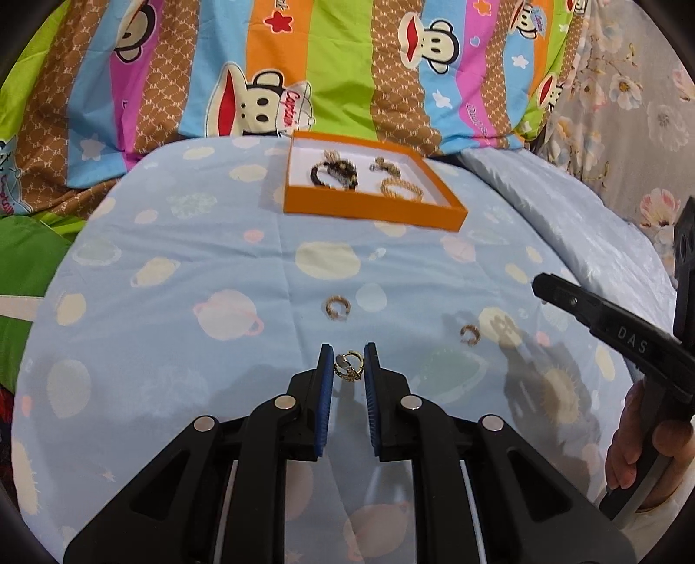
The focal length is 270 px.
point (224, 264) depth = 20 centimetres
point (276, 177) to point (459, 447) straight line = 32 centimetres
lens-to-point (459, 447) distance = 6 centimetres
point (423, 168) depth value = 38 centimetres
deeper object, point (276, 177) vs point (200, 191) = point (276, 177)
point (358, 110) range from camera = 49 centimetres
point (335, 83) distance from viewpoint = 44 centimetres
